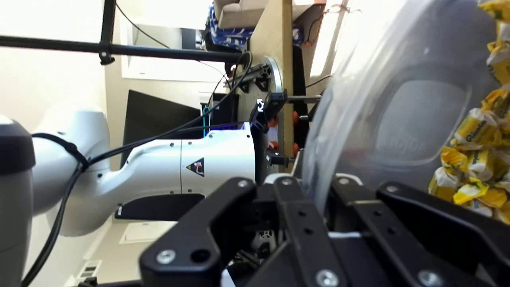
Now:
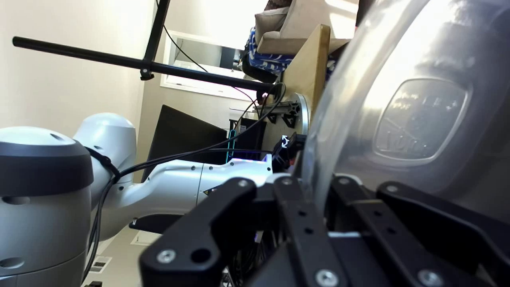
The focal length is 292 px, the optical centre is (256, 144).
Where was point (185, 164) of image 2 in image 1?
[164, 142]
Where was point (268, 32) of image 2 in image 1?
[227, 5]
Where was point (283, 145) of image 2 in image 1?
[260, 109]
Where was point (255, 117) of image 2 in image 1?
[227, 91]
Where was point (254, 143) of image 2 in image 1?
[230, 116]
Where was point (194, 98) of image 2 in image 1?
[160, 85]
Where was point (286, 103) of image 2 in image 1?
[256, 66]
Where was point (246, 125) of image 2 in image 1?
[219, 100]
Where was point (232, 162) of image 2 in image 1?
[210, 135]
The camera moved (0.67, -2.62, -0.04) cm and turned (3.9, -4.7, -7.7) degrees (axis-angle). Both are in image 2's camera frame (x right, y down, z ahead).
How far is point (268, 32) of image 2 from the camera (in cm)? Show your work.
Same point in image 1: (227, 5)
Lens distortion: small
Corrected for the turn = (227, 5) rotated by (-3.9, 4.7, 7.7) degrees = (268, 28)
Parallax in y = 28 - 32 = -4 px, too small to triangulate
Depth ≈ 222.6 cm
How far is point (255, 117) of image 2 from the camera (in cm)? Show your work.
Same point in image 1: (227, 91)
Lens distortion: small
Corrected for the turn = (227, 91) rotated by (-3.9, 4.7, 7.7) degrees = (257, 110)
Parallax in y = 110 - 117 = -7 px, too small to triangulate
Depth ≈ 110.4 cm
